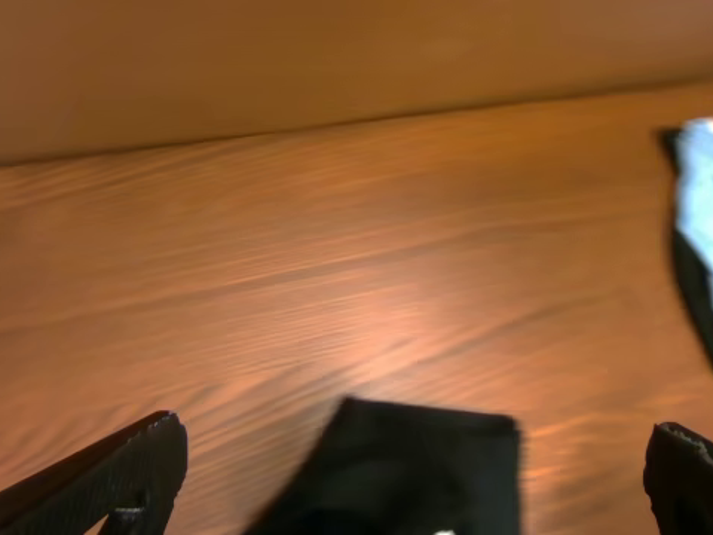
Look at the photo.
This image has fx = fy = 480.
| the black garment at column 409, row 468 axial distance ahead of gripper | 9.0 inches |
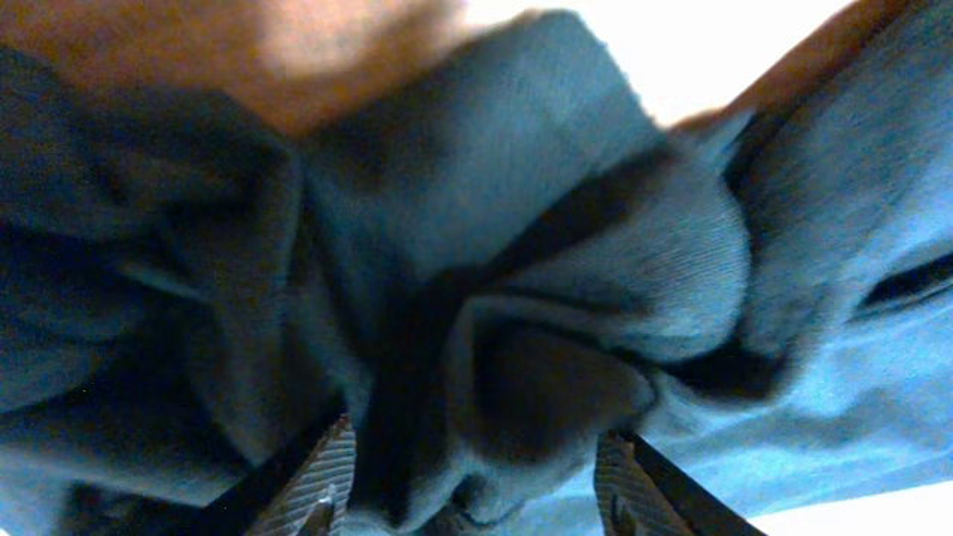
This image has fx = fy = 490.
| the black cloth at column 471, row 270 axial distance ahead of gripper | 1.4 inches |
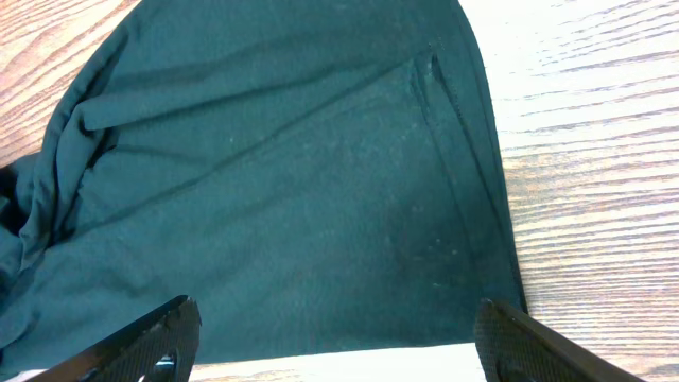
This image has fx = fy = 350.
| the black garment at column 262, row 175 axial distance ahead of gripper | 6.0 inches |
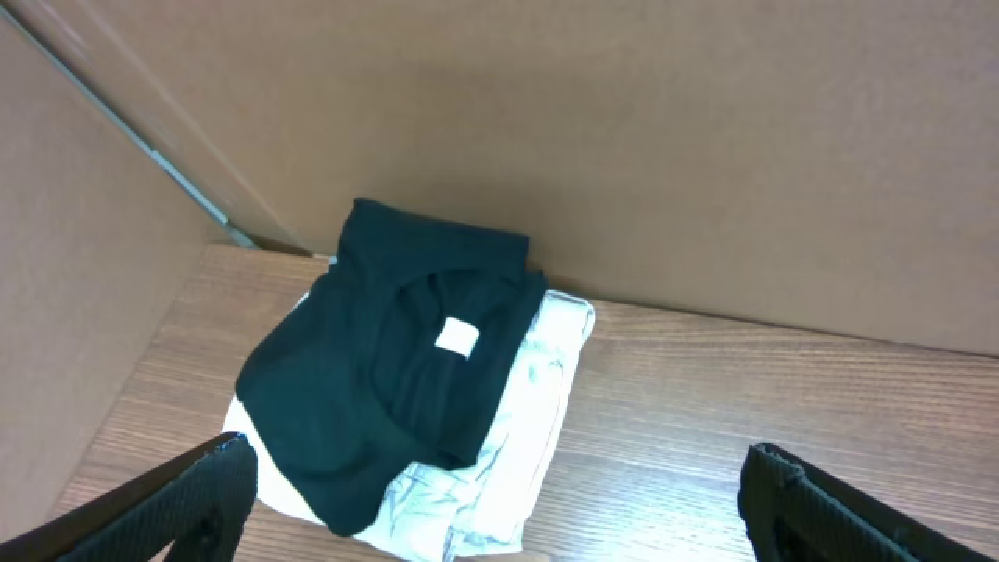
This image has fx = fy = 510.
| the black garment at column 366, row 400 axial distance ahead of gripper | 8.9 inches |
